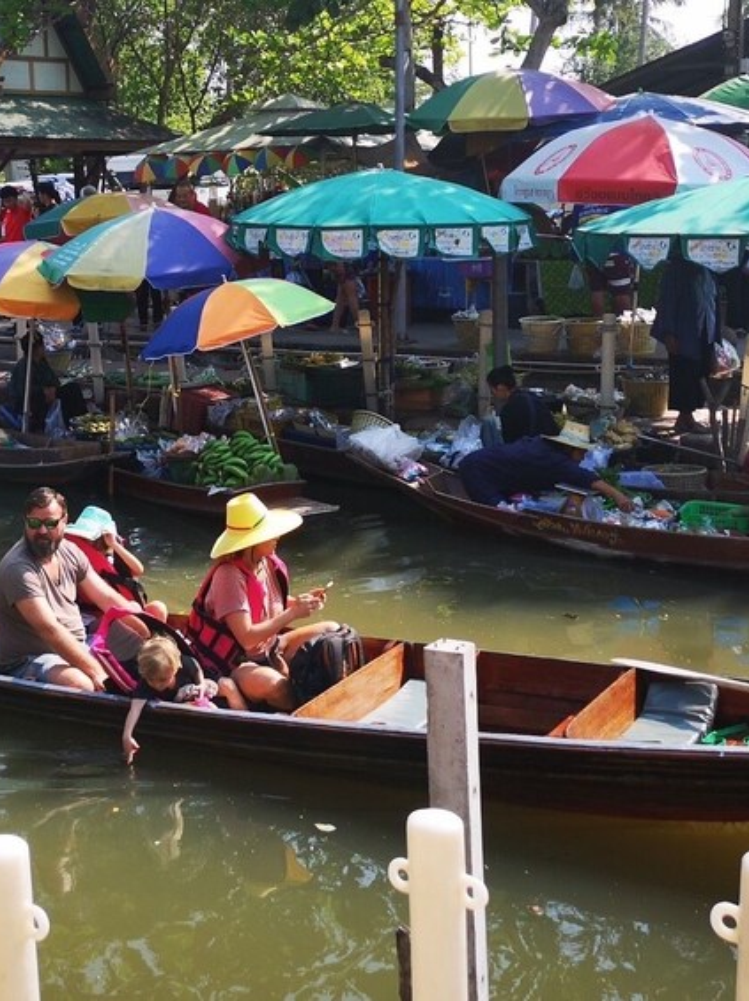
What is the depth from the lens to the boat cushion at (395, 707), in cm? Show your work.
Edges: (360, 721), (427, 721)
Actual size across the line of sight ≈ 32.8 cm
Apparent size = 427 − 360 = 67 px
Focal length ≈ 1600 px
Depth = focal length × actual size / apparent size = 1600 × 32.8 / 67 = 783.3 cm
